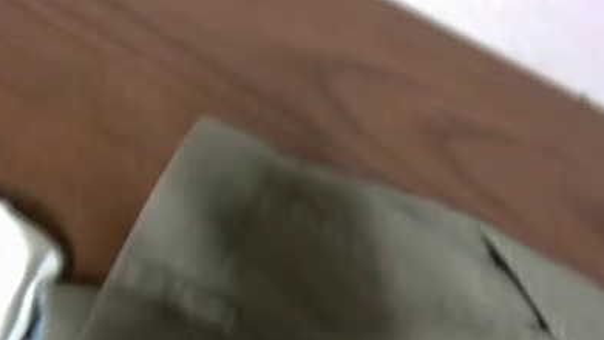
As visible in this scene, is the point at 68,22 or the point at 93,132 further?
the point at 68,22

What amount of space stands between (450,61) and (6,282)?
0.983 ft

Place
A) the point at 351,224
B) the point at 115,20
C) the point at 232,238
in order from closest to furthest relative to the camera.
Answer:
the point at 232,238
the point at 351,224
the point at 115,20

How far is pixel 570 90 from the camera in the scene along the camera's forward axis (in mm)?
379

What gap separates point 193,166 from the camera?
0.812 ft

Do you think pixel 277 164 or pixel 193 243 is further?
pixel 277 164

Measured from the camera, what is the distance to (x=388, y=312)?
0.240 meters

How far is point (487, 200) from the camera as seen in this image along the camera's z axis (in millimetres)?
299

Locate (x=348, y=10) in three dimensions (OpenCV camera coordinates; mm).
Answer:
(30, -107, 350)

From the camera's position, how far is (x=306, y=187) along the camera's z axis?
263 mm

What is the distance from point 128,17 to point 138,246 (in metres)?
0.140

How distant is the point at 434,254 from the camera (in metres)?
0.267

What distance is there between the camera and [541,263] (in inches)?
11.33

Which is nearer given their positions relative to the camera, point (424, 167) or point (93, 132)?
point (93, 132)

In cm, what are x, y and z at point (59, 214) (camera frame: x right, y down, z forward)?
(-10.7, 1.9, 21.2)

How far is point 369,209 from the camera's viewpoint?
269 millimetres

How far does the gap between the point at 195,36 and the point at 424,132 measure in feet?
0.483

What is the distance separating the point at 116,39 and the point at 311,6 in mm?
131

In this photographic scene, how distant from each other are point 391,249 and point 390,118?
0.284 ft

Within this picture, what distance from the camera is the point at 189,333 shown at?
20.4 cm

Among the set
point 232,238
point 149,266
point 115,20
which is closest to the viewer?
point 149,266

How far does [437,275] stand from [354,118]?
101 millimetres

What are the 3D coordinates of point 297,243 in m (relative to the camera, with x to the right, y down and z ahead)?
(-0.003, 0.036, 0.244)
